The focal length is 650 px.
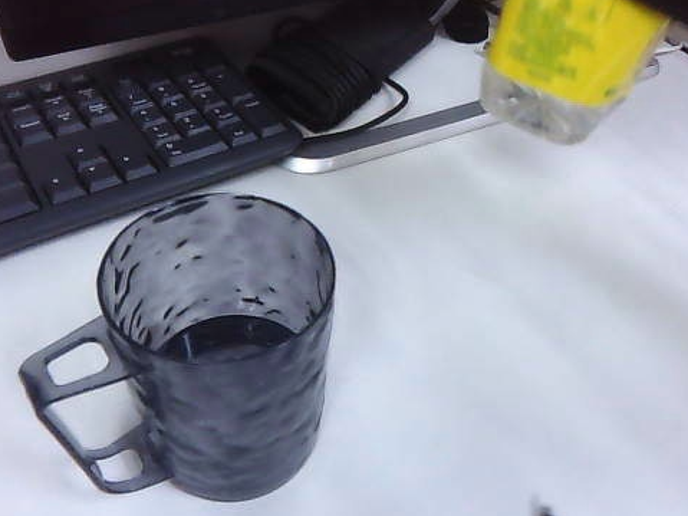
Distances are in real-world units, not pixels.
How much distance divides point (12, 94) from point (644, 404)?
392 millimetres

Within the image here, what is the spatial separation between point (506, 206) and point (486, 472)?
176 millimetres

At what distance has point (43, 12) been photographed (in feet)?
1.049

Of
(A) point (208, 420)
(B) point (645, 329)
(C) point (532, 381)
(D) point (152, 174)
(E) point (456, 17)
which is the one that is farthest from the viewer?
(E) point (456, 17)

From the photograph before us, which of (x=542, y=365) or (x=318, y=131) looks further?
(x=318, y=131)

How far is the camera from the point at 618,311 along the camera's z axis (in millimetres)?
339

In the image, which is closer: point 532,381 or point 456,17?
point 532,381

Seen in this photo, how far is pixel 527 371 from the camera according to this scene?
12.16 inches

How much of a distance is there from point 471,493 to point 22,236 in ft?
0.818

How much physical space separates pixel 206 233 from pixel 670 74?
429mm

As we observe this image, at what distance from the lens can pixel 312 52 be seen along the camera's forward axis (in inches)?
17.03

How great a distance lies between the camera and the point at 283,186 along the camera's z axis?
15.54 inches

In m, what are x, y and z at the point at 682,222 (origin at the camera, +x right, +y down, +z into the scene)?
(0.203, -0.021, 0.392)

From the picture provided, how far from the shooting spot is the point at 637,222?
390mm

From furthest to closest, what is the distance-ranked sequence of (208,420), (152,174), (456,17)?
(456,17), (152,174), (208,420)

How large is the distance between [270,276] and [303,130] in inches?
7.57

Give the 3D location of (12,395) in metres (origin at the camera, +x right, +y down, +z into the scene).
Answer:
(-0.145, 0.060, 0.285)

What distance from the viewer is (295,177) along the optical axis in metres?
0.401

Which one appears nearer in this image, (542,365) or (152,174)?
(542,365)

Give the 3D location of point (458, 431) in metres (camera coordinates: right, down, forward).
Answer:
(0.051, 0.077, 0.284)

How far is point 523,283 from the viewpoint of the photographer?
1.144 feet

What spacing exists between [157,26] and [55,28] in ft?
0.165

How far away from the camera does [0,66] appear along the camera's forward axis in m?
0.410
